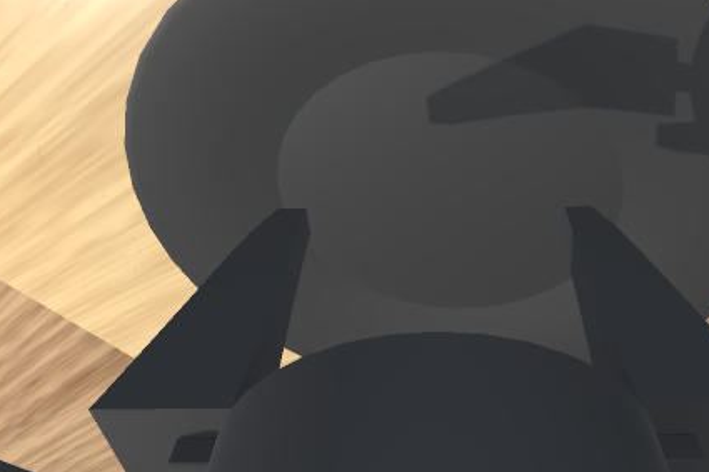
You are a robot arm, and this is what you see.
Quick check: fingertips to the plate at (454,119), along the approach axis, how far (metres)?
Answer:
0.044 m ahead.
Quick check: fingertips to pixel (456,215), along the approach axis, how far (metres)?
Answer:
0.049 m ahead.
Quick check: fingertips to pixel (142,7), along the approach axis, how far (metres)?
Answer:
0.054 m ahead.
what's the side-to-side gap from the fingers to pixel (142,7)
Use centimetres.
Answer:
My estimate is 9.8 cm left.
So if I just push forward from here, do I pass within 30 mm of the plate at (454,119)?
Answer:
yes
